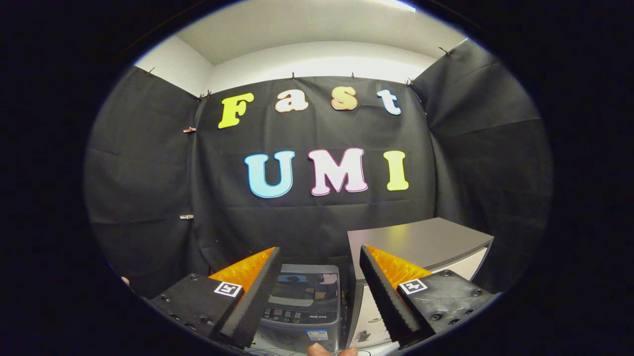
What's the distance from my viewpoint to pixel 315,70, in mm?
1018 mm
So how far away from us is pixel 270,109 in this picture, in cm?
98.5 cm
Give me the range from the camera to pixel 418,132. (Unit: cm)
102.3 cm
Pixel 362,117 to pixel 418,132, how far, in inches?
18.4 in
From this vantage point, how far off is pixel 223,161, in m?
0.943 m
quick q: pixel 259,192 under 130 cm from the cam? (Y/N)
Y
